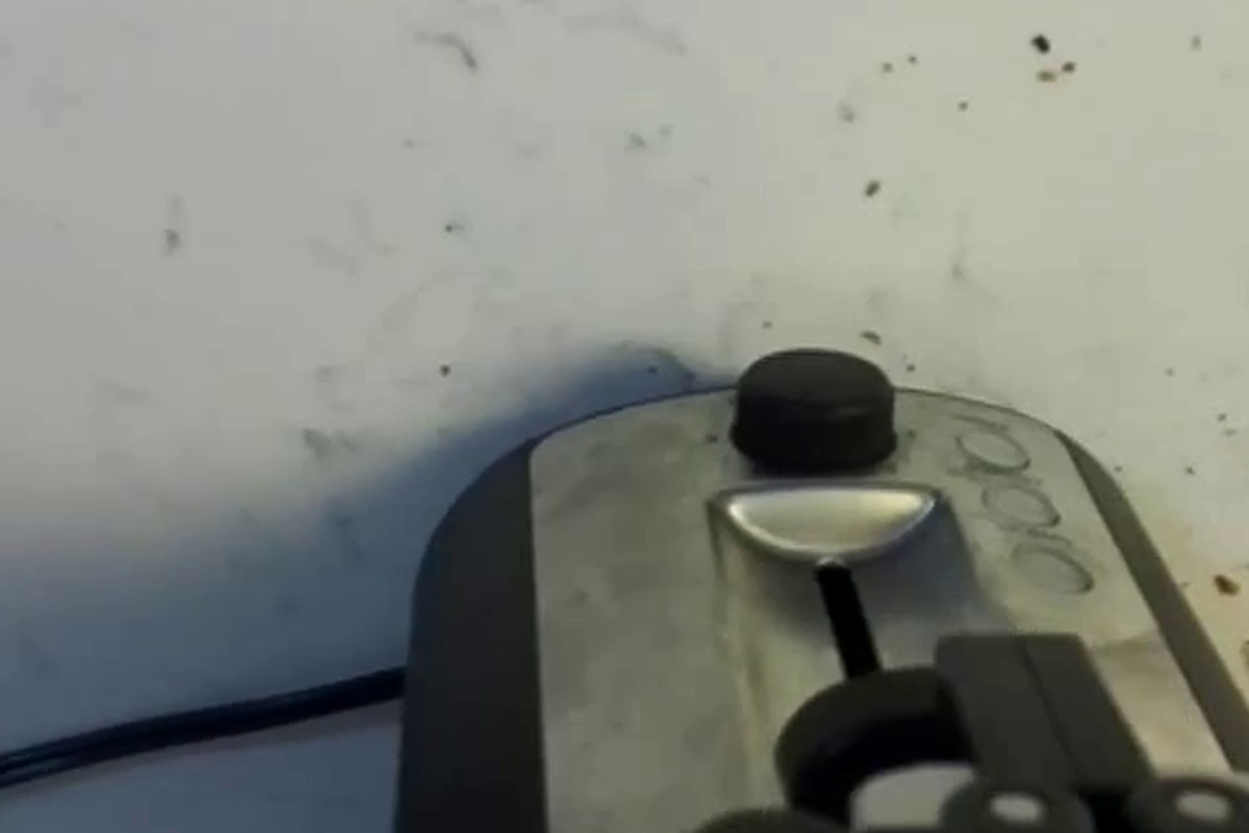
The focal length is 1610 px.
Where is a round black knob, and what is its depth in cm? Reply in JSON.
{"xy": [809, 428], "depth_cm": 28.7}
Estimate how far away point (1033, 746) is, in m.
0.14
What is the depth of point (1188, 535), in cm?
35.5
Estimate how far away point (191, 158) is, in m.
0.29
